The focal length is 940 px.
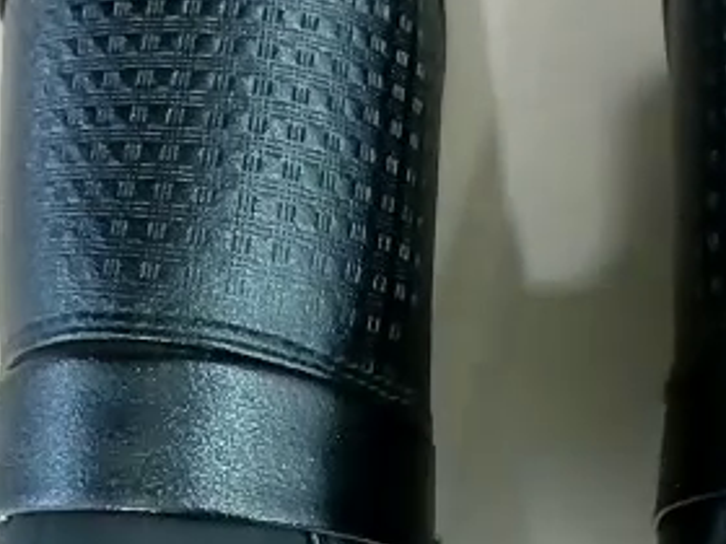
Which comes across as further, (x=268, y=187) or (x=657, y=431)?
(x=657, y=431)

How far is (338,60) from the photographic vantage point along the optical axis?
0.142 m

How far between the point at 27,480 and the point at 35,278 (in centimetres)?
3.1

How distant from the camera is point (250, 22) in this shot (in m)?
0.139

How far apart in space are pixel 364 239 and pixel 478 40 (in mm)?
60

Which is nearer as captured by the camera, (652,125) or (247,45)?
(247,45)

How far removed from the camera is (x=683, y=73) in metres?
0.144

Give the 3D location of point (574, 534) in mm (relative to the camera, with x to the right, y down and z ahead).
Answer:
(49, 61, 209)

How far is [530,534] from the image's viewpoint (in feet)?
0.692

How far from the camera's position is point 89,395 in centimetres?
13.1

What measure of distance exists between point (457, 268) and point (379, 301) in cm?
5.5

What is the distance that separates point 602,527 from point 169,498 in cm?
12.0

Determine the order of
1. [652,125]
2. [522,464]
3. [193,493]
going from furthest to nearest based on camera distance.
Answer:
1. [522,464]
2. [652,125]
3. [193,493]

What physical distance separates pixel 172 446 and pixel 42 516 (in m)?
0.024

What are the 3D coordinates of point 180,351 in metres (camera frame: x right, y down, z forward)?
(-0.026, 0.011, 0.131)

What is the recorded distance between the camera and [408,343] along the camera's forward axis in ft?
0.484

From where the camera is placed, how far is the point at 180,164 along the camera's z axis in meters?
0.136

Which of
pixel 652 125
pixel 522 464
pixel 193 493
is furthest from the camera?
pixel 522 464

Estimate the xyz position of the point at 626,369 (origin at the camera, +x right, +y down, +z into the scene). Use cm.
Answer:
(5.6, 2.0, 19.5)

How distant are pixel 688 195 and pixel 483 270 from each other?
0.198 feet

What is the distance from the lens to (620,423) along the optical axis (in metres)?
0.199

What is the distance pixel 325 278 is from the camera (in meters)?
0.138
